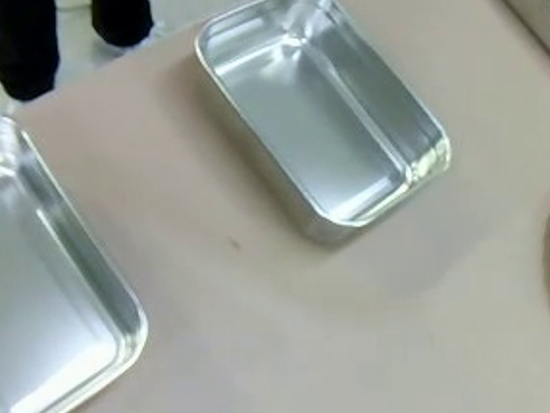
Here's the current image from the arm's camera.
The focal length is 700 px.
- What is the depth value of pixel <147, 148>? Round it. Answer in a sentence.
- The range from the camera to pixel <147, 148> is 50 centimeters.
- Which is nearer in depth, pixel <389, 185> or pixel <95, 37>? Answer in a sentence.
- Weighing pixel <389, 185> against pixel <95, 37> for camera distance, the nearer is pixel <389, 185>.
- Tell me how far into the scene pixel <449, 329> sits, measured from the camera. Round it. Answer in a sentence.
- From where the picture was taken, pixel <449, 329> is about 50 centimeters away.
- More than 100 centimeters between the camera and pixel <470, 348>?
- No.
